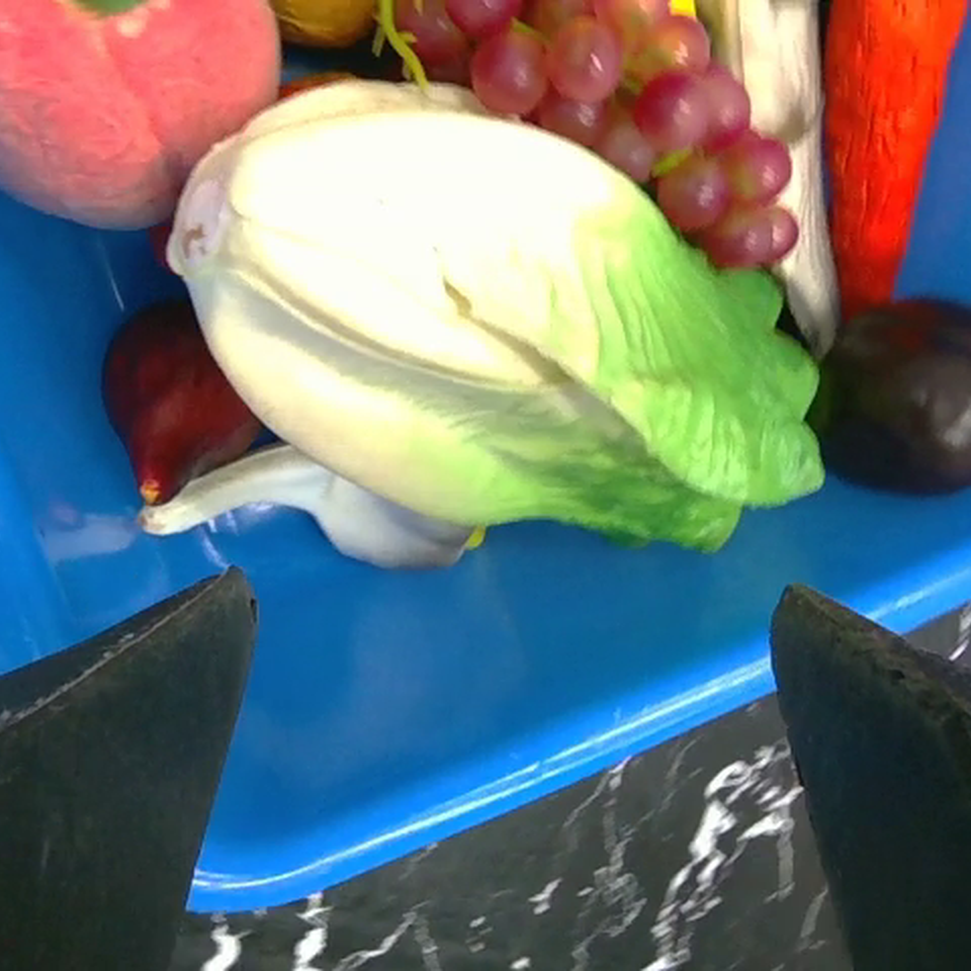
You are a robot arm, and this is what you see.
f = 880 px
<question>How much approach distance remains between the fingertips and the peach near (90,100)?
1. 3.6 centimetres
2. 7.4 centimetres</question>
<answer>2</answer>
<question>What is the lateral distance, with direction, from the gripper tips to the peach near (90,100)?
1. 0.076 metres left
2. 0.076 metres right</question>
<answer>1</answer>
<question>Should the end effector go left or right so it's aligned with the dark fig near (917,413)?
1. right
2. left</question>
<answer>1</answer>
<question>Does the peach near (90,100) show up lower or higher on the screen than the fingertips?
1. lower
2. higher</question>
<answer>2</answer>
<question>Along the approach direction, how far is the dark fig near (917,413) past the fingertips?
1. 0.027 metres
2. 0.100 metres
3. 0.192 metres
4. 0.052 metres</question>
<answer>2</answer>
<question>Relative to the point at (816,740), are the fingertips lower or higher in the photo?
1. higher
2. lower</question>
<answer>1</answer>
